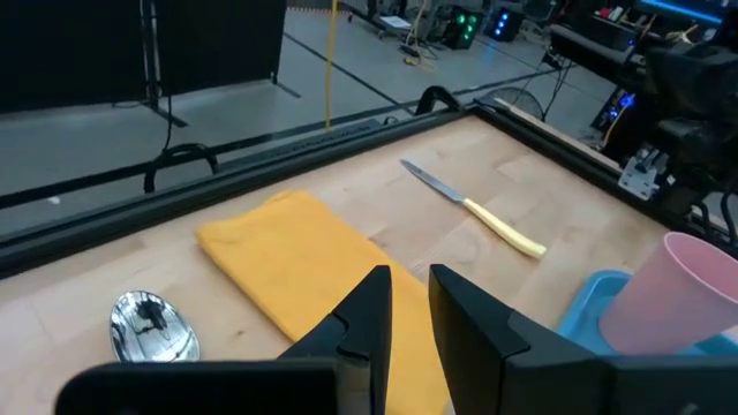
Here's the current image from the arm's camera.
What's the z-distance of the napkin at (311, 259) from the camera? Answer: roughly 32.4 cm
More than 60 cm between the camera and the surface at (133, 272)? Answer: no
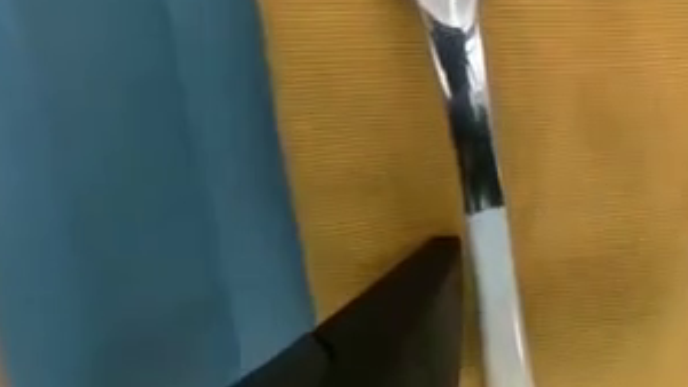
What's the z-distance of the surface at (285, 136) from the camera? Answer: roughly 10.4 cm
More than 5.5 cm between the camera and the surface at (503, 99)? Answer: yes
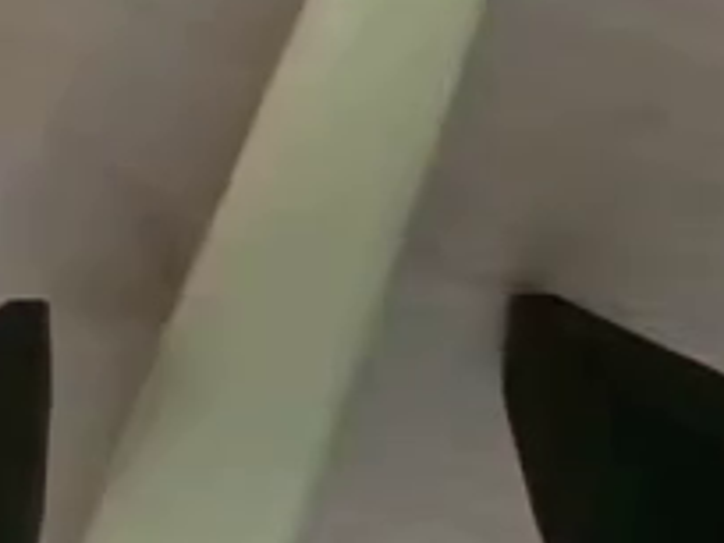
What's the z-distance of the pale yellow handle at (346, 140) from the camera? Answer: roughly 9.2 cm
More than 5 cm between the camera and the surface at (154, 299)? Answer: yes
